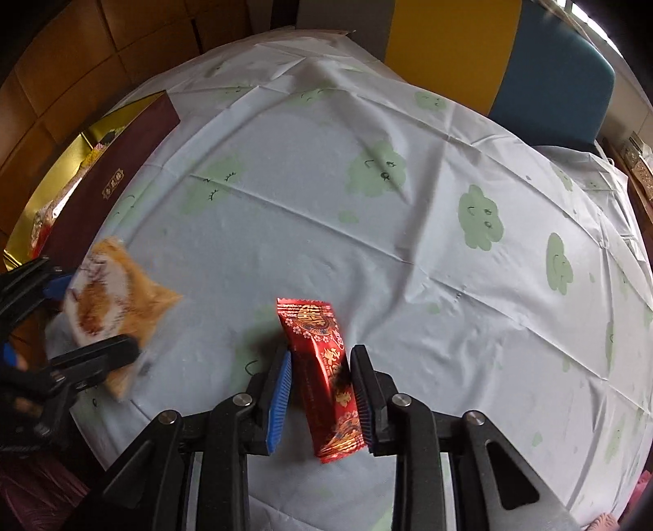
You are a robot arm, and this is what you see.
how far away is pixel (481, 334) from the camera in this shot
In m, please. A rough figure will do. 0.13 m.
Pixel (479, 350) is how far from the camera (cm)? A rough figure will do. 13 cm.
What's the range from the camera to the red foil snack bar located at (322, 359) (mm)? 111 mm.
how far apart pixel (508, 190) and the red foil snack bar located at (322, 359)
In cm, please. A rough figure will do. 23 cm.
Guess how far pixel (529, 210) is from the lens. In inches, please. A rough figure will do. 7 in.
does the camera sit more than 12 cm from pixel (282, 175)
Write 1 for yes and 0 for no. 1
